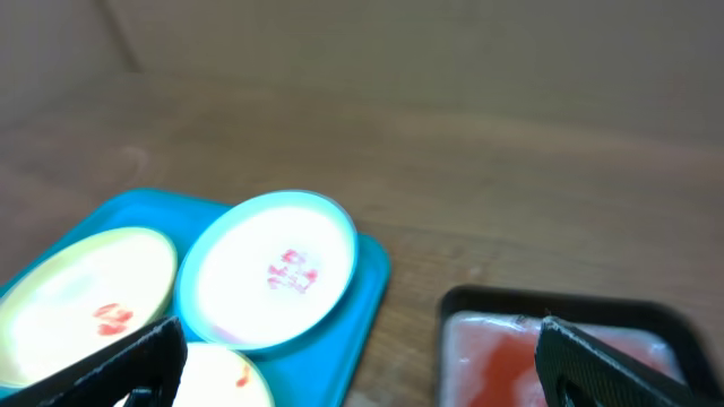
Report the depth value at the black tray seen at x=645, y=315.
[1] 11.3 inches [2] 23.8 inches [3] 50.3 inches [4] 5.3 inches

[1] 11.3 inches

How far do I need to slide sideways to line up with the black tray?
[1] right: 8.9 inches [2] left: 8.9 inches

[1] right: 8.9 inches

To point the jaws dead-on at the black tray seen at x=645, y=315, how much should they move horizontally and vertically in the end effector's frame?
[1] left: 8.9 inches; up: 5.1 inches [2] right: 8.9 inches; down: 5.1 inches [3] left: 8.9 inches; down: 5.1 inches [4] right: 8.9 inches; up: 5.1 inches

[2] right: 8.9 inches; down: 5.1 inches

